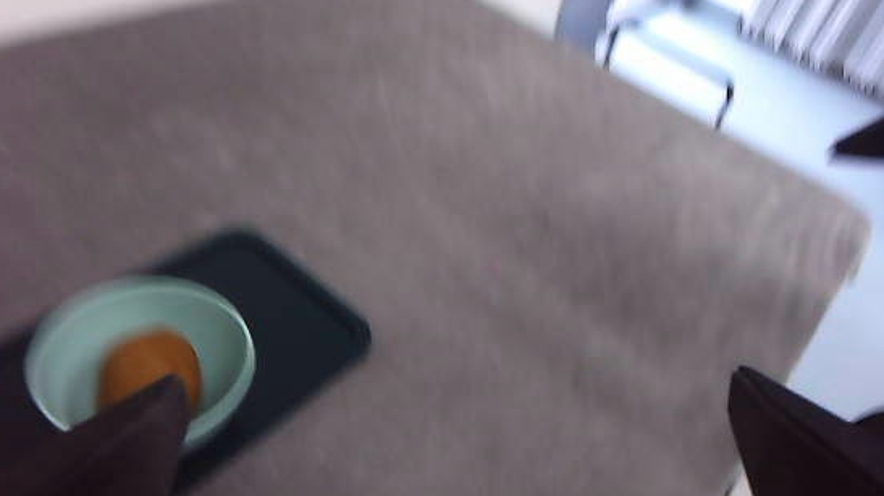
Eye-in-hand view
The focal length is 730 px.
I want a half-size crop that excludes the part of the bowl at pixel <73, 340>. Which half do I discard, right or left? Left.
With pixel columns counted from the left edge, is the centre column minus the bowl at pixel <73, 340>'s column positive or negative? Positive.
